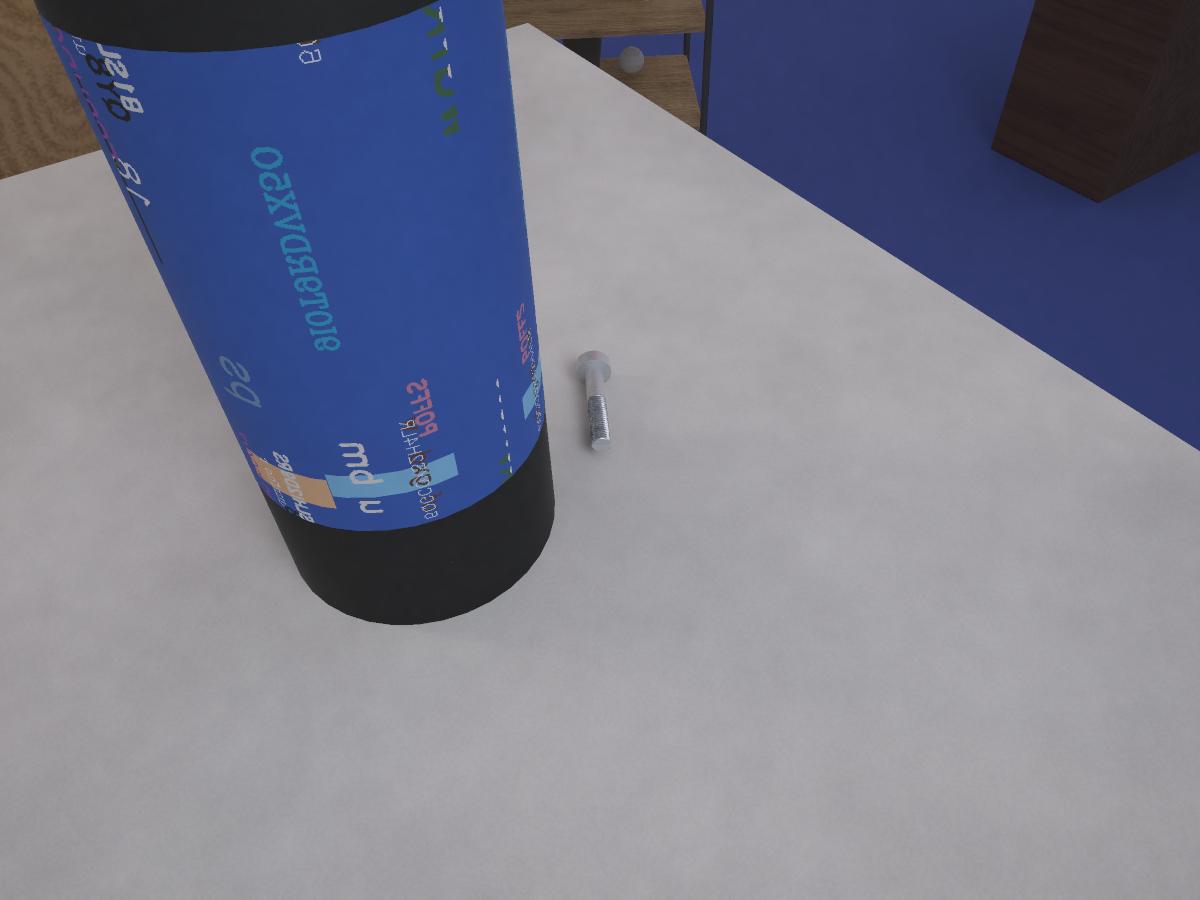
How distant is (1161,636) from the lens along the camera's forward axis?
0.756 ft

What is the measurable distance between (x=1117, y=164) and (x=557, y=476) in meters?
1.897

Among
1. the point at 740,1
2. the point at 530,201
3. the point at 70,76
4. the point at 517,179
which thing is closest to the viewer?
the point at 70,76

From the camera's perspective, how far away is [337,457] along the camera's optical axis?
0.631ft

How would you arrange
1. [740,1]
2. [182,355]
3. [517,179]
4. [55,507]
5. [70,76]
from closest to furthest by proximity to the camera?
[70,76] → [517,179] → [55,507] → [182,355] → [740,1]

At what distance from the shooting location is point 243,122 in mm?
138

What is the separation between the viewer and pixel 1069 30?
1.731 meters

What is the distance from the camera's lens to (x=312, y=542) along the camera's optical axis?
221 millimetres

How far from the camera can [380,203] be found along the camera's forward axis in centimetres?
15.3

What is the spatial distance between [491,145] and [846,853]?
0.162 m

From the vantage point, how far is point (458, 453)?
0.201 metres

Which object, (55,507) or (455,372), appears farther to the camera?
(55,507)

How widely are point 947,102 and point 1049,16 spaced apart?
393 millimetres

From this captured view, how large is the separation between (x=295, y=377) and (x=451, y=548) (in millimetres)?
63

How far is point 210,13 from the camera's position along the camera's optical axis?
12.6 cm

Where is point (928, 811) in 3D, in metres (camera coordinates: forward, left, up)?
(0.202, -0.073, -0.080)

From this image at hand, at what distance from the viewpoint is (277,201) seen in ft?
0.484

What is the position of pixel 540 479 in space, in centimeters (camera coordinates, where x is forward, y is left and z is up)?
(23.8, 1.5, -0.8)

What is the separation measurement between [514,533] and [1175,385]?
1.566m

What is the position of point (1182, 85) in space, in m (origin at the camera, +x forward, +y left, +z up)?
(1.728, -1.100, 0.688)

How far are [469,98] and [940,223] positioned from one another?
1832mm

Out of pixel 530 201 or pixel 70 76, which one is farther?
pixel 530 201

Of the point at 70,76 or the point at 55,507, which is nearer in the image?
the point at 70,76
